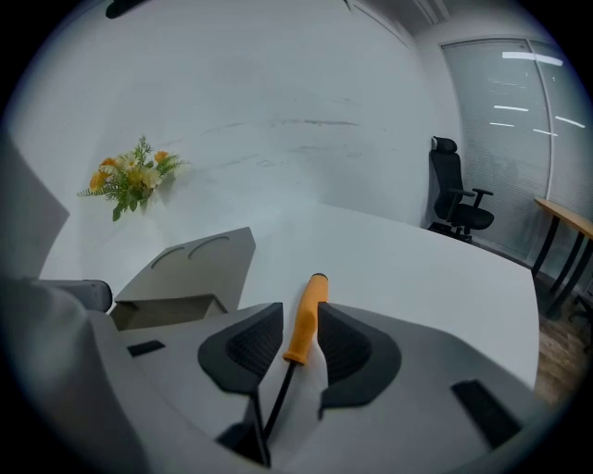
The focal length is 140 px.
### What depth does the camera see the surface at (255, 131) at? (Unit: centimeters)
34.6

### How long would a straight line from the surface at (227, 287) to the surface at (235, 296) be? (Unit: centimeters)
2.5

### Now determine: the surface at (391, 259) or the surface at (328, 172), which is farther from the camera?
surface at (328, 172)

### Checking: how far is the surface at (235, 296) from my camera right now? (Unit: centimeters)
16.7

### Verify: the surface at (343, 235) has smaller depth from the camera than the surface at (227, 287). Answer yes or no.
No

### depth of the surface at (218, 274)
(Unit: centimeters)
15.0

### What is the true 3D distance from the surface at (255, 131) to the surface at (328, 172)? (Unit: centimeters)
29.6

